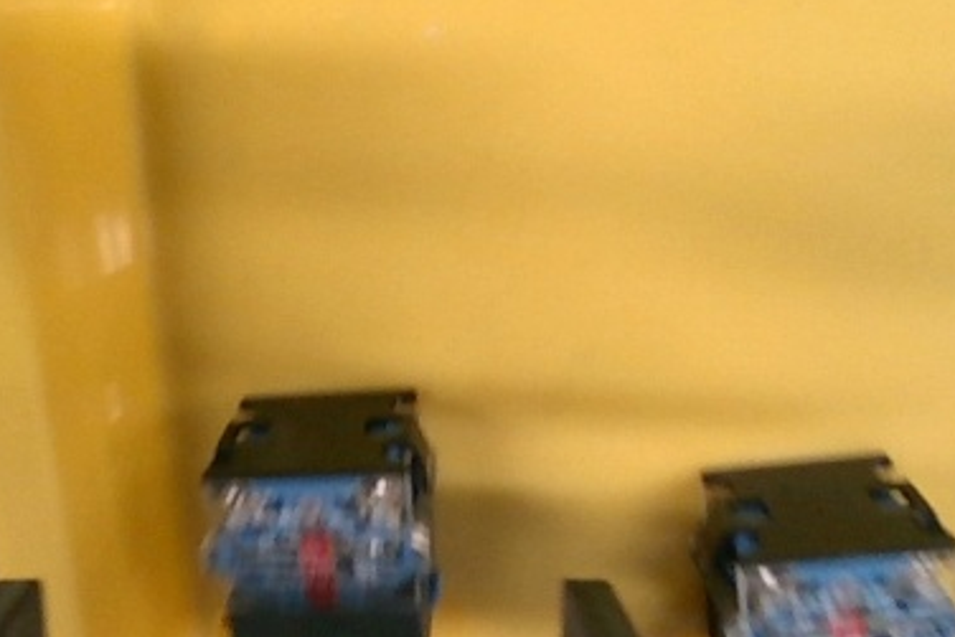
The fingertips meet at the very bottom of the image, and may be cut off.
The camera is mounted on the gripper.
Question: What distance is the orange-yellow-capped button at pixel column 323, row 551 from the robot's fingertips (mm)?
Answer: 22

